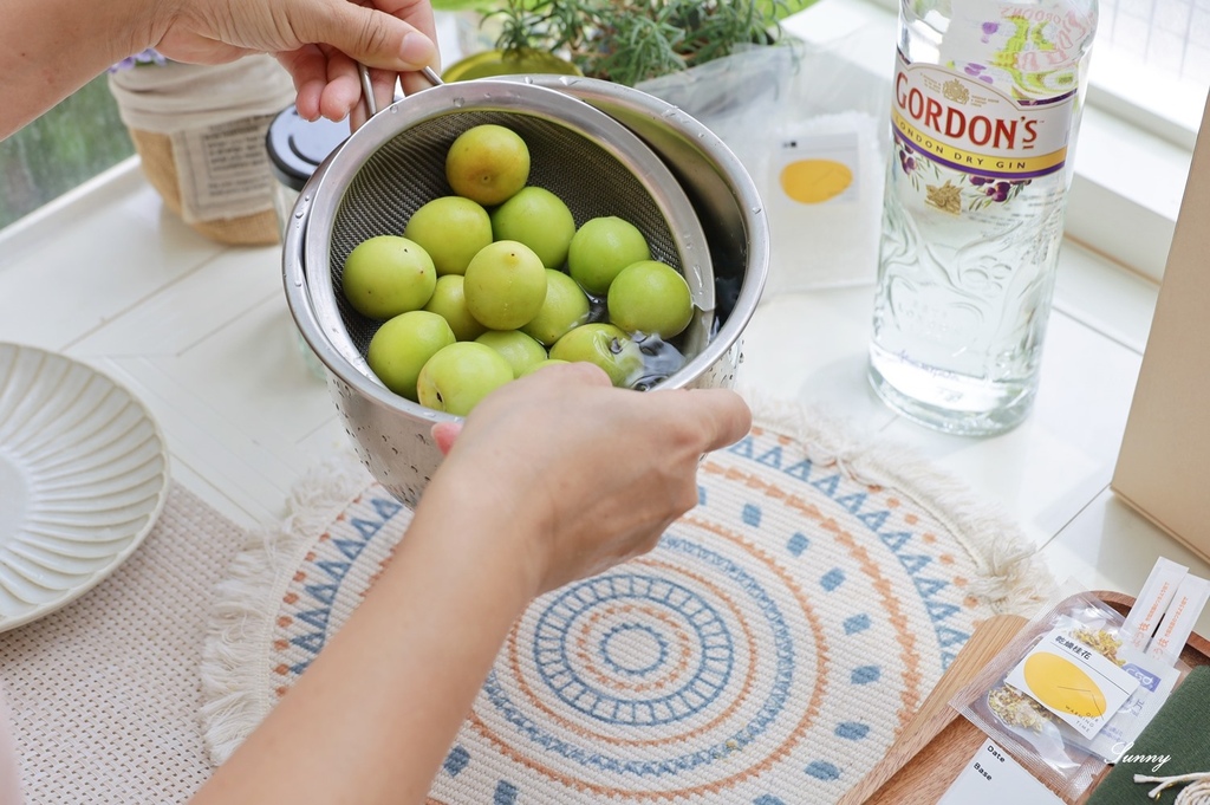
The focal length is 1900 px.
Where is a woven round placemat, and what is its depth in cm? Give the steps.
Location: (668, 630)
Opposite edges: (202, 672), (1049, 588)
Apparent span = sqrt((1049 - 202)^2 + (672 - 588)^2) = 851 px
Actual span: about 37.3 cm
Depth = focal length * actual span / apparent span = 1900 * 37.3 / 851 = 83.3 cm
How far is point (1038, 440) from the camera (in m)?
0.93
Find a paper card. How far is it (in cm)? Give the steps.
Location: (1073, 682)
Opposite edges: (1025, 657), (1120, 706)
Apparent span = sqrt((1120 - 1025)^2 + (706 - 657)^2) = 107 px
Actual span: about 4.2 cm
Depth = focal length * actual span / apparent span = 1900 * 4.2 / 107 = 74.6 cm
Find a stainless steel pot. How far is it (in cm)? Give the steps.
Location: (715, 213)
Opposite edges: (326, 369), (755, 188)
Apparent span = sqrt((755 - 326)^2 + (369 - 188)^2) = 466 px
Actual span: about 17.3 cm
Depth = focal length * actual span / apparent span = 1900 * 17.3 / 466 = 70.5 cm
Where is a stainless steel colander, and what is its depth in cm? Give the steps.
Location: (563, 169)
Opposite edges: (287, 293), (745, 177)
Apparent span = sqrt((745 - 287)^2 + (293 - 177)^2) = 472 px
Actual span: about 18.5 cm
Depth = focal length * actual span / apparent span = 1900 * 18.5 / 472 = 74.5 cm
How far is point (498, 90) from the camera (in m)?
0.75
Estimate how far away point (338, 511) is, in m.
0.89
